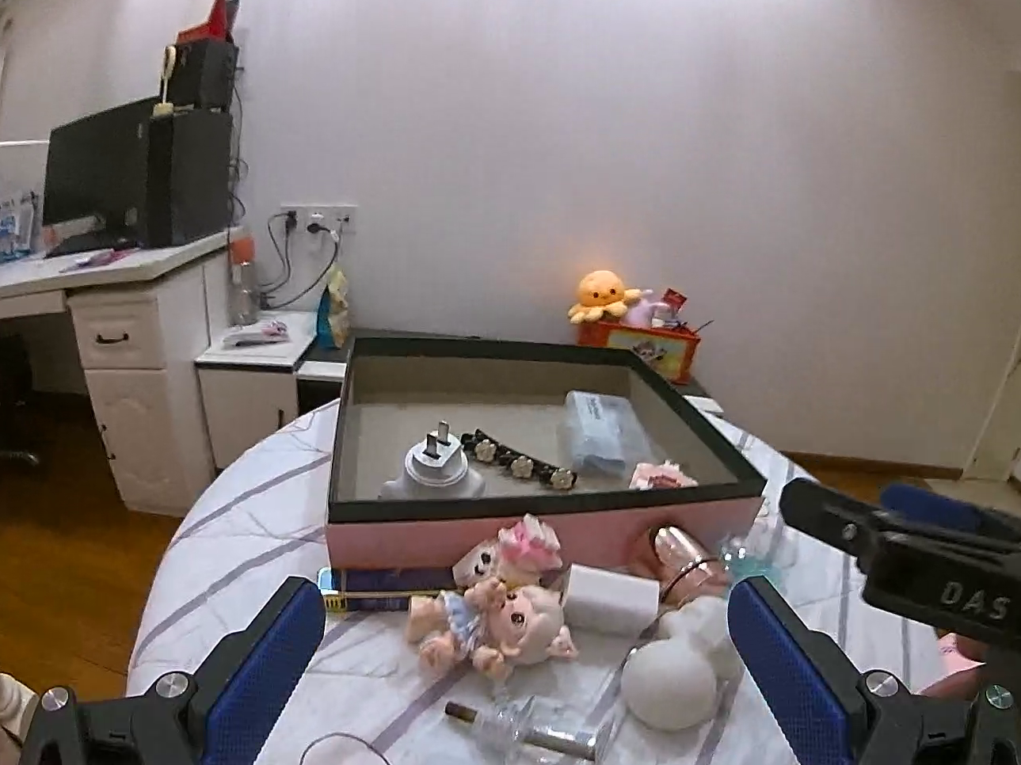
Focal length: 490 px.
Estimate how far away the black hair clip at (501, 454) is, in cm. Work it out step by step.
True size: about 9.4 cm
Edges: (460, 437), (573, 486)
Apparent size = sqrt((573 - 460)^2 + (486 - 437)^2) = 123 px
Depth = focal length * true size / apparent size = 490 * 9.4 / 123 = 37.4 cm
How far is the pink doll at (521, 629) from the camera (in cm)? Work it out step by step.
True size: about 4.1 cm
Edges: (481, 642), (563, 617)
Apparent size = sqrt((563 - 481)^2 + (642 - 617)^2) = 86 px
Depth = focal length * true size / apparent size = 490 * 4.1 / 86 = 23.4 cm
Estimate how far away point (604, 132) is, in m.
1.236
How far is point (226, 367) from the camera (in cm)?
108.9
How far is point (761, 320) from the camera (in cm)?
159.8
